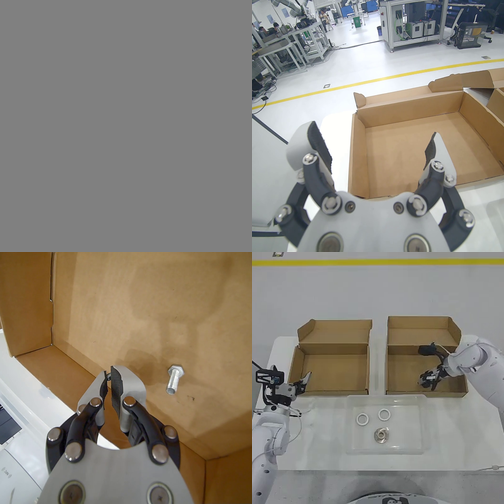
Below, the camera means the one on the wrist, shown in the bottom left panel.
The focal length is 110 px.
Q1. how far away is the silver hex bolt @ [175, 381] from the camera in this shot
Tell me briefly.
A1. I'd estimate 3.9 inches.

Q2. Tell me if point [186, 371] is beyond 3 inches from the camera. Yes or no?
A2. yes

Q3. Looking at this photo, is point [200, 341] farther from the camera than point [21, 437]? Yes or no?
A3. no

Q4. Which is the closer of the two, point [7, 289] or point [49, 375]? Tell me briefly.
A4. Pretty sure it's point [7, 289].

